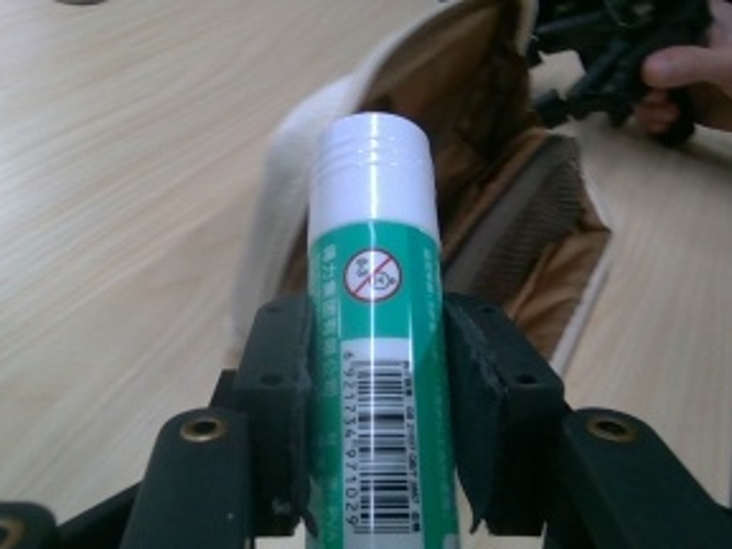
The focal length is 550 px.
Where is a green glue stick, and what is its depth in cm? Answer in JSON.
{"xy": [385, 547], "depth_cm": 7.9}
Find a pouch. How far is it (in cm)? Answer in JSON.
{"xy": [522, 278], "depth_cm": 27.0}
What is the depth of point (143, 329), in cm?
23.4
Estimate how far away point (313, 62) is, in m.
0.419
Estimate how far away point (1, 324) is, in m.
0.226
